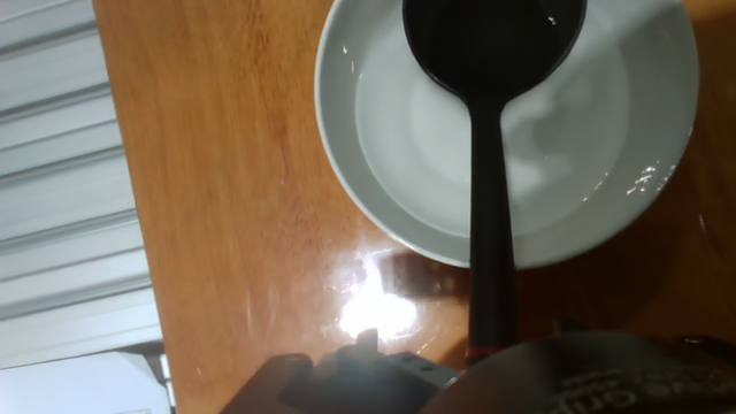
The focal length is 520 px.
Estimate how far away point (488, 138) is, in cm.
27.2
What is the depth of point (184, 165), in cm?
35.0
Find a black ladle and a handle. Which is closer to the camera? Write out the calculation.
Black ladle: at (491, 45), depth: about 29.5 cm
Handle: at (491, 332), depth: about 21.1 cm
Comparison: 21.1 < 29.5
Answer: handle
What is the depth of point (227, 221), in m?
0.344
